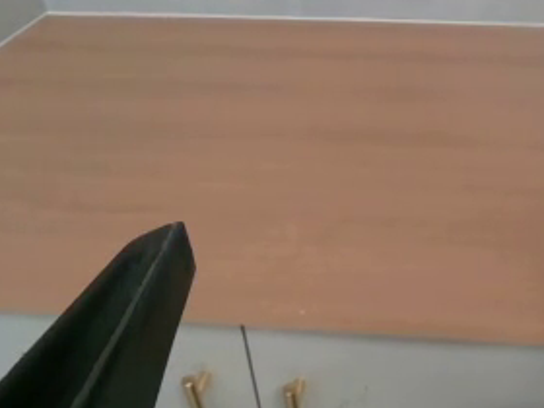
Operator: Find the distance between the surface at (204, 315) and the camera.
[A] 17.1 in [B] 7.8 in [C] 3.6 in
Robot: [A] 17.1 in
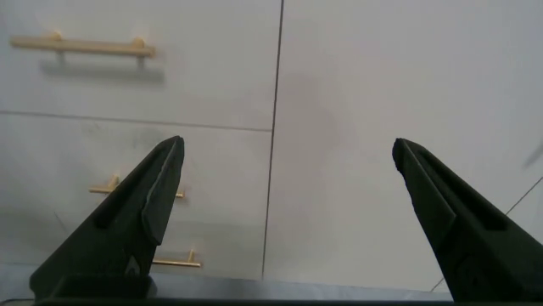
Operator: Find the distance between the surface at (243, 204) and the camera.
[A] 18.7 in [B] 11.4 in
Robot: [A] 18.7 in
